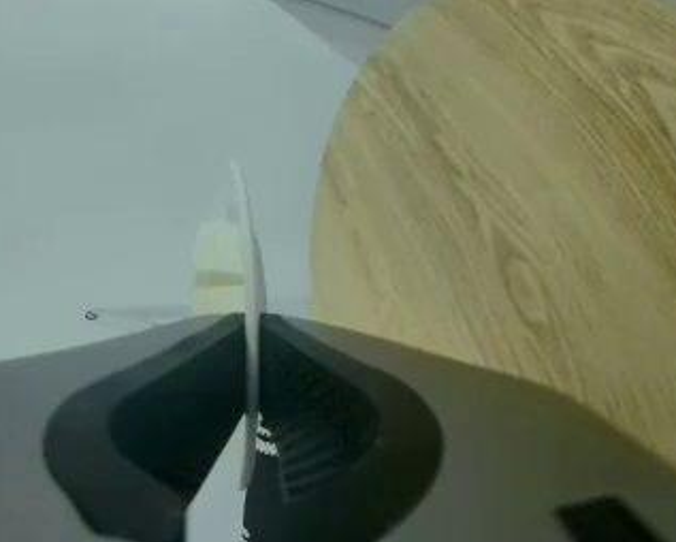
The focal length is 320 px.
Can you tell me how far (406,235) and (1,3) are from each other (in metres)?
1.01

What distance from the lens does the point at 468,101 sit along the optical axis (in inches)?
9.80

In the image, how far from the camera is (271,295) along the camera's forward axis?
884 millimetres

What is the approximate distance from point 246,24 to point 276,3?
0.12 metres

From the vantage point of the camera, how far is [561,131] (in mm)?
189

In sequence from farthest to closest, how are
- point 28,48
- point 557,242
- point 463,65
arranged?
point 28,48, point 463,65, point 557,242

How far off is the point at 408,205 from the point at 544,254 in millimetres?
146

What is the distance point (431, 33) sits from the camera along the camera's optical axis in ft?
0.87

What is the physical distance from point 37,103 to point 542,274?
0.91 m

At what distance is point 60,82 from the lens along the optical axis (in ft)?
1.53

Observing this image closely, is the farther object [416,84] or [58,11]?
[58,11]

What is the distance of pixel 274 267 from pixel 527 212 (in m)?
0.71

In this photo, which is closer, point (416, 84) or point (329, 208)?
point (416, 84)

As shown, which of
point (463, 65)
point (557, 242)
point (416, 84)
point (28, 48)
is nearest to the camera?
point (557, 242)

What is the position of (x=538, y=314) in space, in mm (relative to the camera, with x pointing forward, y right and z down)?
(224, 138, 36)

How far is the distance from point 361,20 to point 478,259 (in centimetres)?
93.6

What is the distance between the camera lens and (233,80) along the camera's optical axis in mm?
676

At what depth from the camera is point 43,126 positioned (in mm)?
480

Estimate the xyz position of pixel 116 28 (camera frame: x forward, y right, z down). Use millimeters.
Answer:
(490, -515, -544)

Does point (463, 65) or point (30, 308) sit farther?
point (30, 308)

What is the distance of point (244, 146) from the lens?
738 mm

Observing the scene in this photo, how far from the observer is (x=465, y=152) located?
0.26m

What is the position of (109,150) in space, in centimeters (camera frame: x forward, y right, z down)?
(57.6, -51.5, -24.6)
